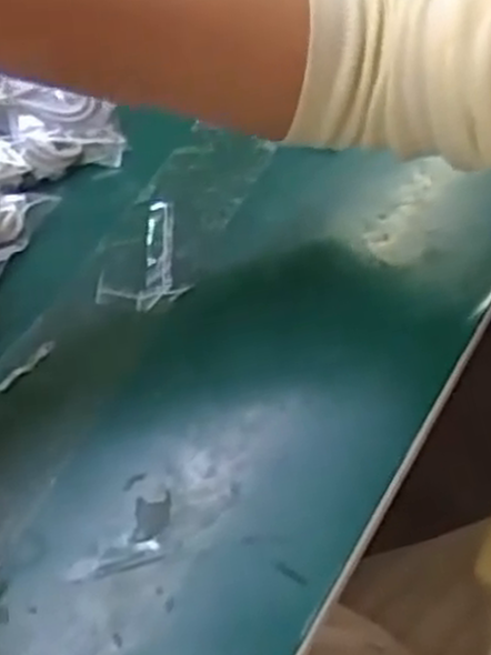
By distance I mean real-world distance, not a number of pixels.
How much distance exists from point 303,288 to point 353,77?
0.409 feet

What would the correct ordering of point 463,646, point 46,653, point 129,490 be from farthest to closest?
point 463,646
point 129,490
point 46,653

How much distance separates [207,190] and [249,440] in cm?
16.0

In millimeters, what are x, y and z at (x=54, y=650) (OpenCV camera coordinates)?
(-68, 115, 345)

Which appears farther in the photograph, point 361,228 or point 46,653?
point 361,228

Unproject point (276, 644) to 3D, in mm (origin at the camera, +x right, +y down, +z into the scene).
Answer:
(12, 117, 348)

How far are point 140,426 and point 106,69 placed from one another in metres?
0.155

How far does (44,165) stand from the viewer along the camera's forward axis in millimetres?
494

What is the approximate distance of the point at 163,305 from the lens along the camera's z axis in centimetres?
44.1

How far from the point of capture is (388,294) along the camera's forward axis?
1.482 ft

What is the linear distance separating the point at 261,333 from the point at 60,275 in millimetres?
106

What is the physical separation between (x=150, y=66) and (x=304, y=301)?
154mm

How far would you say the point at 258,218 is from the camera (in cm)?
48.1

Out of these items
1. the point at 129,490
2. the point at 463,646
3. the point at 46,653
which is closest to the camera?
the point at 46,653

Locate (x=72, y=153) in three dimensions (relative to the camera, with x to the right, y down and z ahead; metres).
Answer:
(-0.097, -0.098, 0.498)

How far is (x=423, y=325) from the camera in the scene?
1.440ft

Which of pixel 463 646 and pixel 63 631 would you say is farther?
pixel 463 646

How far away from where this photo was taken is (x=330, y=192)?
1.616ft

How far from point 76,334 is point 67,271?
4.0 cm

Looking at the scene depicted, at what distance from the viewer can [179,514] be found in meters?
0.376

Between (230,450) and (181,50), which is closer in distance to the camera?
(181,50)

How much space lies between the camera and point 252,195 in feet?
1.604

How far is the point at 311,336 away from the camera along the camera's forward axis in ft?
1.424
